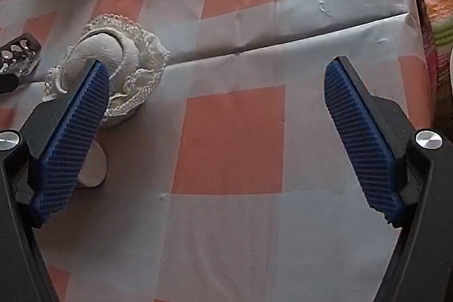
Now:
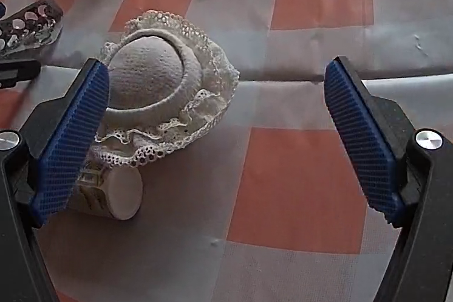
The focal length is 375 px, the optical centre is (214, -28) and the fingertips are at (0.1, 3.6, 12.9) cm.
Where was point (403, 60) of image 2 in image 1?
[309, 23]
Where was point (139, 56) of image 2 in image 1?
[88, 48]
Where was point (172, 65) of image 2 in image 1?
[114, 51]
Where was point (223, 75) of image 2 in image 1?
[156, 56]
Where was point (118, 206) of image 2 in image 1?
[87, 176]
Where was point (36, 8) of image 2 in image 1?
[19, 42]
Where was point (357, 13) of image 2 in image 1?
out of view
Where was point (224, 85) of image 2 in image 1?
[157, 63]
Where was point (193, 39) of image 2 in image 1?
[133, 32]
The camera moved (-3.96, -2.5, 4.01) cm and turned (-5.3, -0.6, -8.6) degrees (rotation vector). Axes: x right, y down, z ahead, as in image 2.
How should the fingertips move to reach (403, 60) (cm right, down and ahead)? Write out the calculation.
Same point in image 1: (309, 23)
Lens distortion: too large to triangulate
Depth by eye ≈ 15.8 cm
Right of the camera ≈ 9.0 cm
Down from the camera ≈ 4.2 cm
Offset = (right, down, depth) - fingertips = (9.0, 4.2, 15.8) - (0.1, 3.6, 12.9) = (8.9, 0.6, 2.9) cm
Is that point where the fingertips would close? no
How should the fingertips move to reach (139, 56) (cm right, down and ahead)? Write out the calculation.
Same point in image 1: (88, 48)
Lens distortion: small
Without the rotation = (88, 48) rotated by (5.3, 0.6, 8.6) degrees = (87, -7)
Parallax in y = -7 - 56 = -63 px
Pixels from centre = -7 - (-28) = 21 px
Depth = (focal length × move down - pixels from centre × move ahead) / parallax = (375 × (-2.5) - 21 × 4.01) / (-63) = (-937.5 - 84.21) / (-63) = -1021.71 / (-63) = 16.2 cm
Right of the camera = (x - centre x) × depth / focal length = (139 - 214) × 16.2 / 375 = -3.2 cm
Down from the camera = (y - centre y) × depth / focal length = (56 - (-28)) × 16.2 / 375 = 3.6 cm
Offset = (right, down, depth) - fingertips = (-3.2, 3.6, 16.2) - (0.1, 3.6, 12.9) = (-3.3, 0.0, 3.3) cm
Is that point where the fingertips would close? no
